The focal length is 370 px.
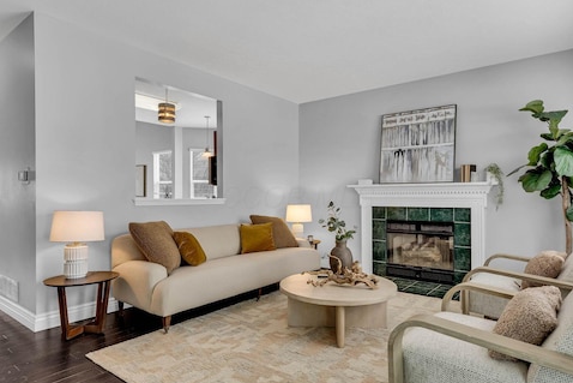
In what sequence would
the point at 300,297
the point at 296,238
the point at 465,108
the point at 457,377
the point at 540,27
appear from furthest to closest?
1. the point at 296,238
2. the point at 465,108
3. the point at 540,27
4. the point at 300,297
5. the point at 457,377

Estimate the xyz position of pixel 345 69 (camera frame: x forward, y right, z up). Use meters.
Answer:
(4.65, 0.75, 1.53)

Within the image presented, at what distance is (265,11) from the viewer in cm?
322

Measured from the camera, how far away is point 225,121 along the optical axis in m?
5.08

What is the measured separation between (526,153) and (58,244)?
498 centimetres

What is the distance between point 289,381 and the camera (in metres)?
2.32

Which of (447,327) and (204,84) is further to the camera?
(204,84)

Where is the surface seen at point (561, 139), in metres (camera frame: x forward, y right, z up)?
(3.40, 2.57, 0.48)

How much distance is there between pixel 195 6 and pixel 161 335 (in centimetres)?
276

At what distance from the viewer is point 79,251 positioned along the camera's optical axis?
3.13 metres

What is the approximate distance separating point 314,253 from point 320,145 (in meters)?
2.00

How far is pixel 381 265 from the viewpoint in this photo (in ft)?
17.5

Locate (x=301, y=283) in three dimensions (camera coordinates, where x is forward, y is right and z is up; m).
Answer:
(3.24, 0.13, -0.81)

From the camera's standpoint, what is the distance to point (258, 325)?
330 cm

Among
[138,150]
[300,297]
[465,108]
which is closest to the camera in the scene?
[300,297]

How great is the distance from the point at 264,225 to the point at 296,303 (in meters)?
1.64

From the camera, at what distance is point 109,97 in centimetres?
379

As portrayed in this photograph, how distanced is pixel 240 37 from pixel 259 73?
3.67ft

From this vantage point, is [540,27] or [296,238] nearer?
[540,27]

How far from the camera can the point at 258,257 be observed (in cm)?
417

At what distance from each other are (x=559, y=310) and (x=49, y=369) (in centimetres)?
306

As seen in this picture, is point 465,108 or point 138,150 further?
point 138,150

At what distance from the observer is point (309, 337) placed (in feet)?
9.88
